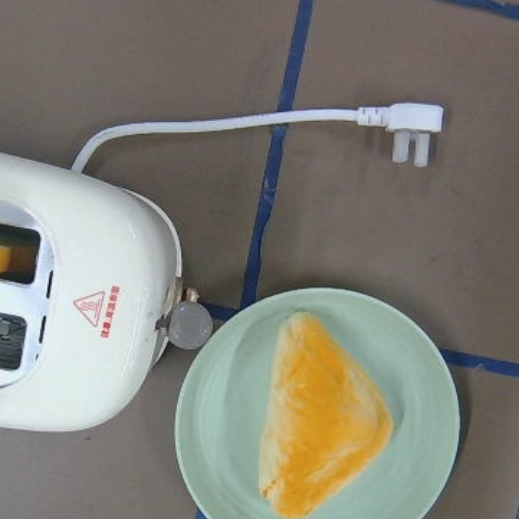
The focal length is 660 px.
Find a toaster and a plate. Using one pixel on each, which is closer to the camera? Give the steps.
Toaster: pixel (48, 347), depth ≈ 31.8 cm
Plate: pixel (226, 384), depth ≈ 47.9 cm
Depths: 31.8 < 47.9
Answer: toaster
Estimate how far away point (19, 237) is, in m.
0.327
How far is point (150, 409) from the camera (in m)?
0.488
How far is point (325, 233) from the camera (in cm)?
47.2
